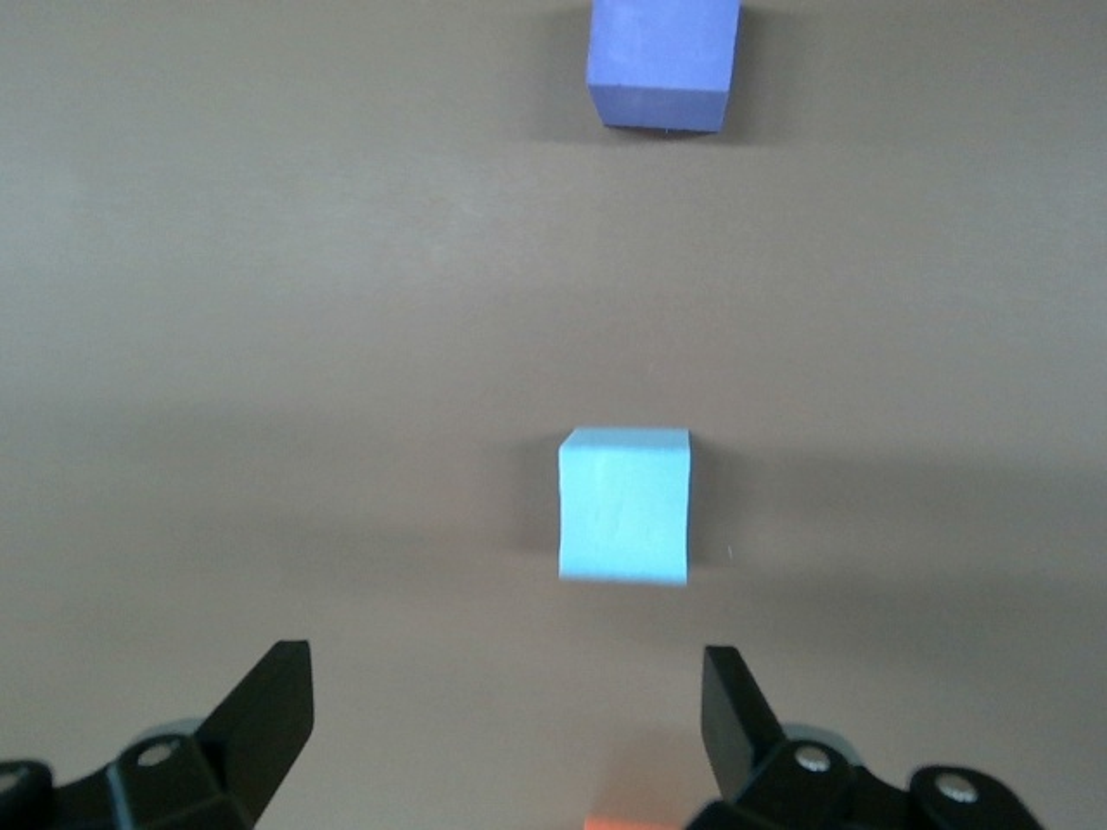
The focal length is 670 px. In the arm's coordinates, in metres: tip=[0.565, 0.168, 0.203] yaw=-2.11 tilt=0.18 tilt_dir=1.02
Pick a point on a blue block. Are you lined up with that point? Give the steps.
Blue block: pixel (625, 504)
Spot straight below the gripper: (587, 512)
Offset right in the image ≈ 0.017 m
Offset up in the image ≈ 0.004 m
Image right, in the arm's axes = (cos(yaw), sin(yaw)) = (cos(-2.11), sin(-2.11)) = (-0.513, -0.858)
Image up, in the arm's axes = (-sin(yaw), cos(yaw)) = (0.858, -0.513)
Move = offset right × image right + offset up × image up = 0.017 × (-0.513, -0.858) + 0.004 × (0.858, -0.513) = (-0.005, -0.017) m
New position = tip + move = (0.565, 0.168) + (-0.005, -0.017) = (0.560, 0.151) m
Length of the move = √((-0.005)² + (-0.017)²) = 0.018 m
Lined up (within 0.02 m)? 0.018 < 0.02, so yes
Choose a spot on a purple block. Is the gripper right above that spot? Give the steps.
Purple block: pixel (665, 59)
Spot straight below the gripper: (587, 512)
Offset right in the image ≈ 0.034 m
Offset up in the image ≈ 0.194 m
Image right, in the arm's axes = (cos(yaw), sin(yaw)) = (cos(-2.11), sin(-2.11)) = (-0.513, -0.858)
Image up, in the arm's axes = (-sin(yaw), cos(yaw)) = (0.858, -0.513)
Move = offset right × image right + offset up × image up = 0.034 × (-0.513, -0.858) + 0.194 × (0.858, -0.513) = (0.149, -0.129) m
New position = tip + move = (0.565, 0.168) + (0.149, -0.129) = (0.714, 0.039) m
Length of the move = √(0.149² + (-0.129)²) = 0.197 m
Lined up (within 0.02 m)? 0.197 ≥ 0.02, so no
